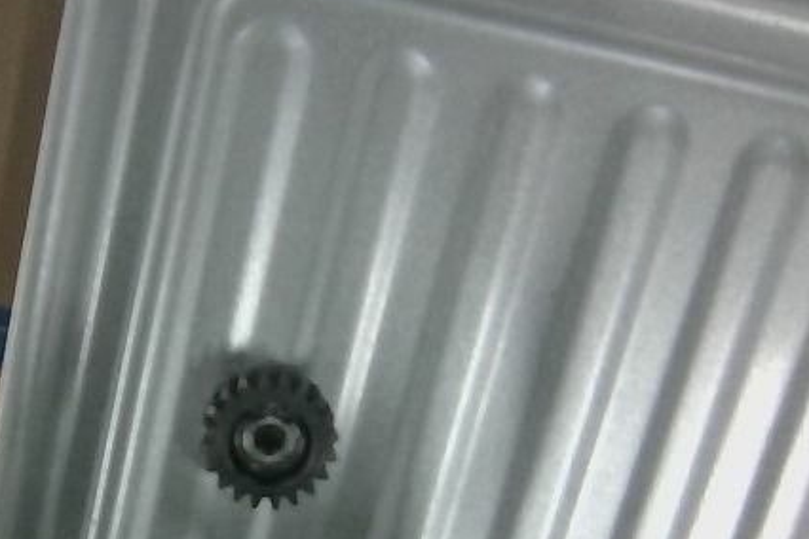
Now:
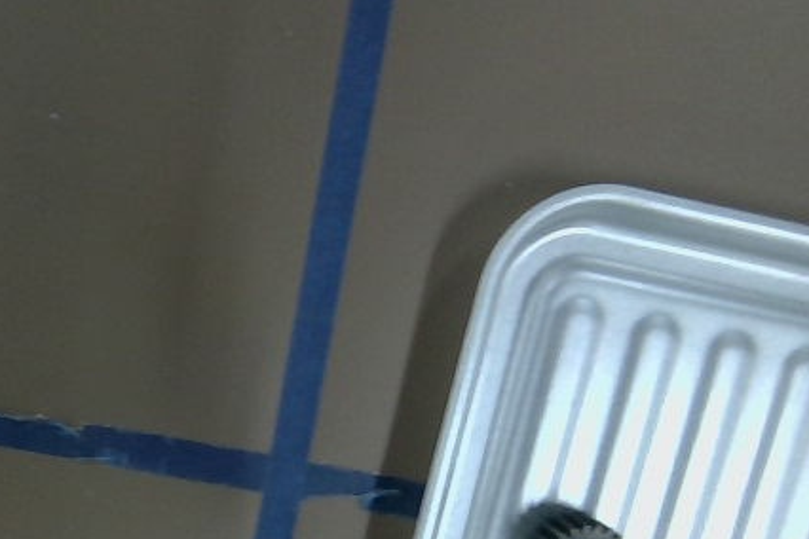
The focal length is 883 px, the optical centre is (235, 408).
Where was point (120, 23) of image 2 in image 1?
out of view
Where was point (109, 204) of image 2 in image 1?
out of view
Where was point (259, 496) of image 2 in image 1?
out of view
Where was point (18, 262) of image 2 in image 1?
out of view
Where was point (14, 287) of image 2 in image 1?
out of view
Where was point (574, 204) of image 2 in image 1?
out of view
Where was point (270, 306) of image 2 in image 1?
out of view
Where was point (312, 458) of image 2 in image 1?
out of view
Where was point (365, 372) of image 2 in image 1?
out of view
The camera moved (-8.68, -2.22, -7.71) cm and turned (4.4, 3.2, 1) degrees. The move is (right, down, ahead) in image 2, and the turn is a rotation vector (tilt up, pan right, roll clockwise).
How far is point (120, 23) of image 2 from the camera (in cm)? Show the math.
Same point in image 1: out of view, so can't triangulate
Depth ≈ 20.6 cm
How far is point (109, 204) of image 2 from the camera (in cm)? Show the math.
Same point in image 1: out of view, so can't triangulate
Depth ≈ 21.2 cm
